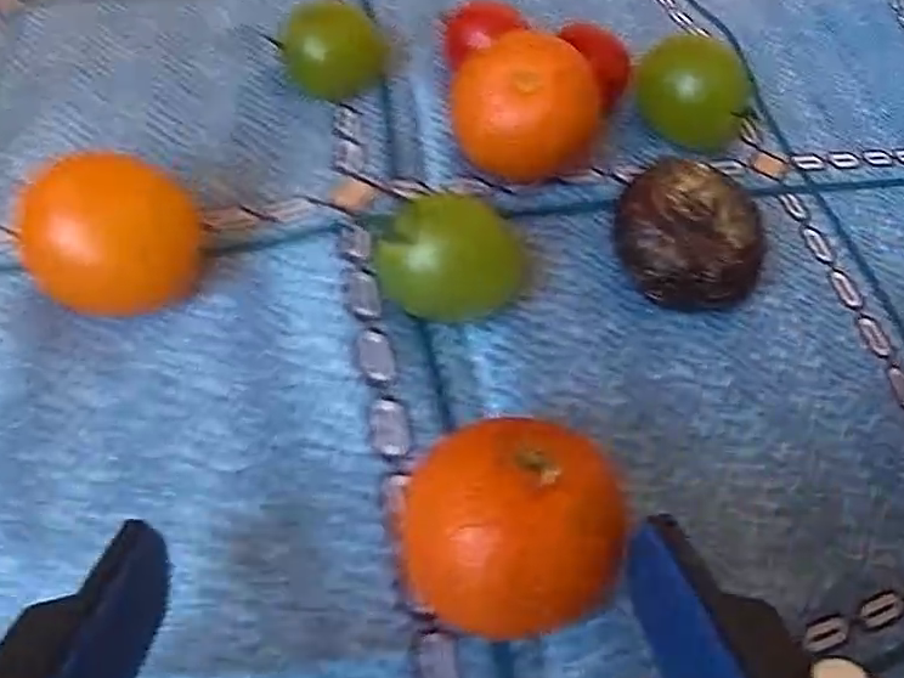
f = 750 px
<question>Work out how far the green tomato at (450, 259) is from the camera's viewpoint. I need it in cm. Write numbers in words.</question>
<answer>Fifteen centimetres.</answer>
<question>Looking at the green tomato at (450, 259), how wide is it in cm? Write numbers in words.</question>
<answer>Three centimetres.</answer>
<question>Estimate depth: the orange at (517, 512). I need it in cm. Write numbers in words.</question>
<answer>Eleven centimetres.</answer>
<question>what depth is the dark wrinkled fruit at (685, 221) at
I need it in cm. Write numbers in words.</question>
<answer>Sixteen centimetres.</answer>
